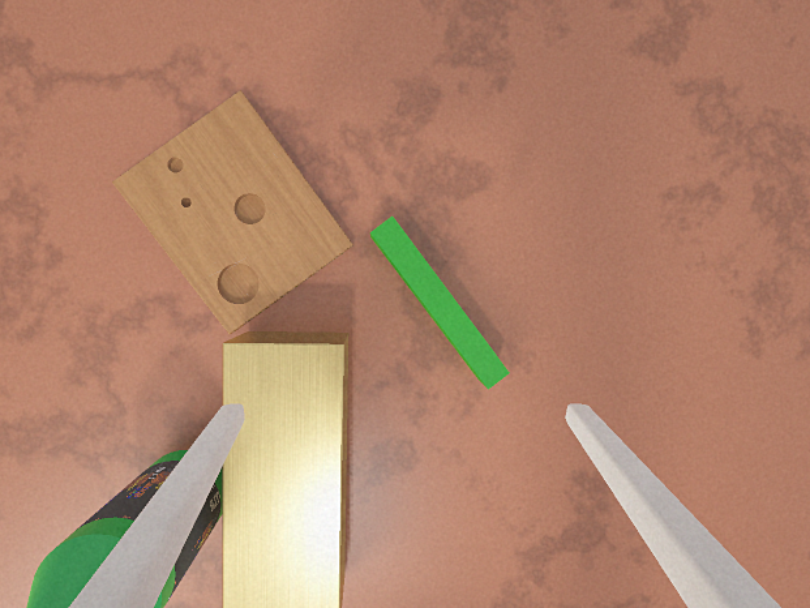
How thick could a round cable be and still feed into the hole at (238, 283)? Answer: 2.6 cm
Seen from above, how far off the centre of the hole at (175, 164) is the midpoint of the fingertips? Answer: 17.2 cm
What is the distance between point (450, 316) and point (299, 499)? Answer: 13.4 cm
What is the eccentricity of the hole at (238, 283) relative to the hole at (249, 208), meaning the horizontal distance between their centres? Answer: 4.7 cm
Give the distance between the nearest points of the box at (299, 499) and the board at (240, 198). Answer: 0.5 cm
